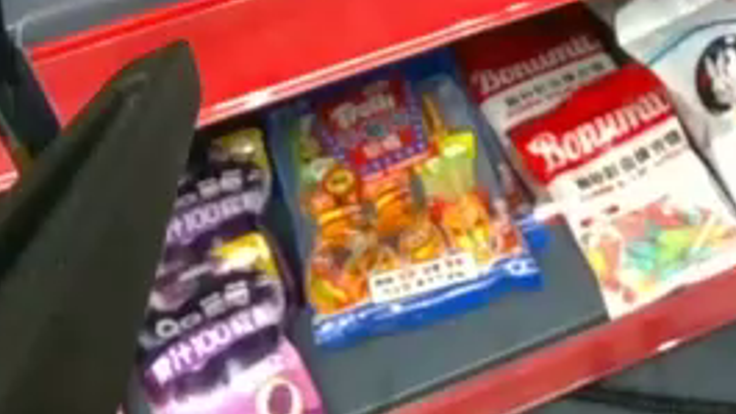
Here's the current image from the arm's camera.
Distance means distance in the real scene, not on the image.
dist point column 487, row 323 to point column 651, row 40: 0.265 m.
sensor-to-point column 604, row 390 distance: 1.006 m.
estimated depth of point column 23, row 68: 0.289 m.
sensor-to-point column 556, row 148 distance: 0.675 m.
point column 251, row 376 observed depth: 0.639 m.
true distance point column 251, row 376 to point column 709, row 209: 0.348 m.
